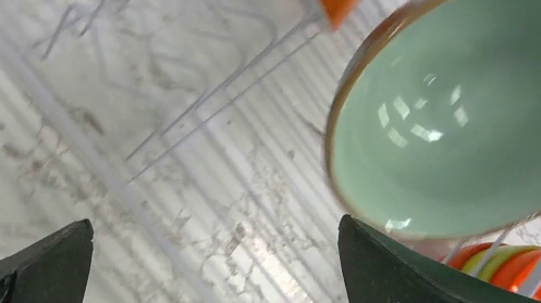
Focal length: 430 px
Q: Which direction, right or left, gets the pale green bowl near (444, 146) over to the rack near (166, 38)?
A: left
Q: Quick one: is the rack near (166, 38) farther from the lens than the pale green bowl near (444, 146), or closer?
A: farther
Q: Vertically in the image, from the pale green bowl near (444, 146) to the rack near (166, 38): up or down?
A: up
